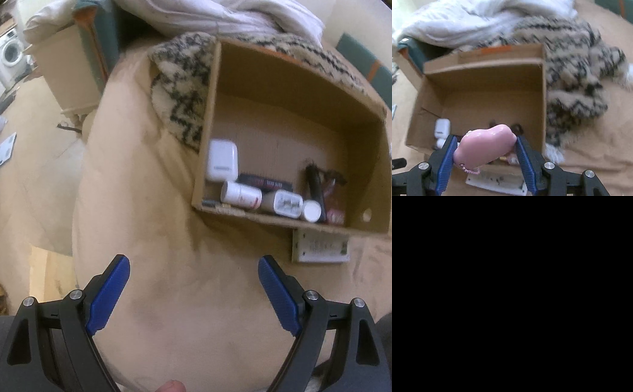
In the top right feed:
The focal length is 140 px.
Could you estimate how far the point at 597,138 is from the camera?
271 millimetres

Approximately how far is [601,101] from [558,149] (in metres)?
0.132

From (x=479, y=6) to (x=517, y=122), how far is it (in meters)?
0.761

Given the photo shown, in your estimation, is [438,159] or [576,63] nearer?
[438,159]

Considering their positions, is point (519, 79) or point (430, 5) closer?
point (519, 79)

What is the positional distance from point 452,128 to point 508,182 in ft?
0.665

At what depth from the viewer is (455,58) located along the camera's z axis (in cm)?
45.0

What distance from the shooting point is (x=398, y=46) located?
1.467ft

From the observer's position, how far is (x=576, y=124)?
28.9cm

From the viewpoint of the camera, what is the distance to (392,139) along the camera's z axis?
0.950 meters

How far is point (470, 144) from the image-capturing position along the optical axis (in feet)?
0.326

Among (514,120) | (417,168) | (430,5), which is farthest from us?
(430,5)

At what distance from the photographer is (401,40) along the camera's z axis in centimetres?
47.0

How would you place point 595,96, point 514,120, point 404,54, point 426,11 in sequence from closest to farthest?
1. point 595,96
2. point 514,120
3. point 404,54
4. point 426,11

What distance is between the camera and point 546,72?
36.9 centimetres

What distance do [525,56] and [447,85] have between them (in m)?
0.241

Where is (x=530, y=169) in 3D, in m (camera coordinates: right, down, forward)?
(0.012, 0.043, 0.078)

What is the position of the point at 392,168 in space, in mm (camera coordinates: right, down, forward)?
(-192, 118, 149)

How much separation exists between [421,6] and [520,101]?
1.876 metres

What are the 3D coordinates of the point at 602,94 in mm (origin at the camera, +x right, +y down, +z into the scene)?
(193, -8, 257)

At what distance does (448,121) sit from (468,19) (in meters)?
0.519

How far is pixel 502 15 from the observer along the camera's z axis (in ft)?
2.098

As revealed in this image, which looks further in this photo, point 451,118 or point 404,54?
point 404,54
